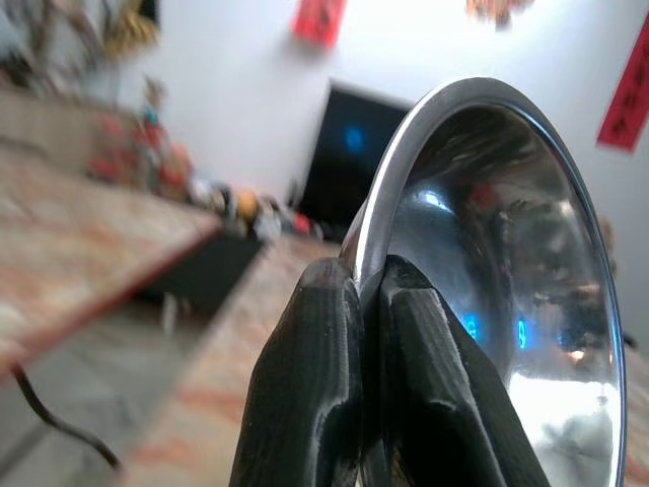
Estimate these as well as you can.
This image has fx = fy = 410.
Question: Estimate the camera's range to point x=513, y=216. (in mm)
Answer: 185

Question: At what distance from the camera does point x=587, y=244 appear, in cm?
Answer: 18.7

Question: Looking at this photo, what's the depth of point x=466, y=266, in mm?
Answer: 180

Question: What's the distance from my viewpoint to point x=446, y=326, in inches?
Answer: 2.7

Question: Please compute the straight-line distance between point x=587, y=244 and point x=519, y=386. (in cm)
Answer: 7.2

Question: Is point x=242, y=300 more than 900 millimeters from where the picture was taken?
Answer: No

